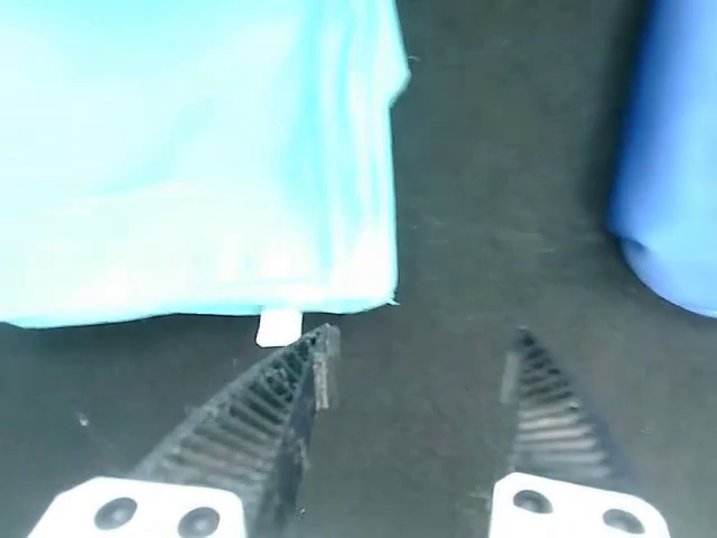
Operator: What's the as-the-crow-flies distance from the spot at column 436, row 84 to the dark blue shirt seen at column 672, row 169?
a: 14.8cm
b: 24.5cm
c: 40.7cm
d: 8.9cm
Robot: d
Operator: Determine the distance from the spot at column 19, row 109 to the spot at column 225, row 37.
a: 8.9cm
b: 5.7cm
c: 2.3cm
d: 3.6cm
Robot: a
Operator: How far into the scene is the dark blue shirt seen at column 672, row 169, counting from the camera?
a: 9.3cm
b: 17.5cm
c: 32.7cm
d: 61.2cm
Robot: b
Operator: Based on this photo, what's the distance between the spot at column 249, row 317 and the spot at column 110, row 239?
a: 3.1cm
b: 6.2cm
c: 4.4cm
d: 2.1cm
Robot: b
Operator: Checking: how far is the spot at column 58, row 25 from my camera right now?
a: 20.2cm
b: 72.6cm
c: 137.3cm
d: 38.3cm
Robot: a
Operator: Using depth, how far is the spot at column 374, row 75 from the spot at column 58, row 25?
a: 7.5cm
b: 12.8cm
Robot: b
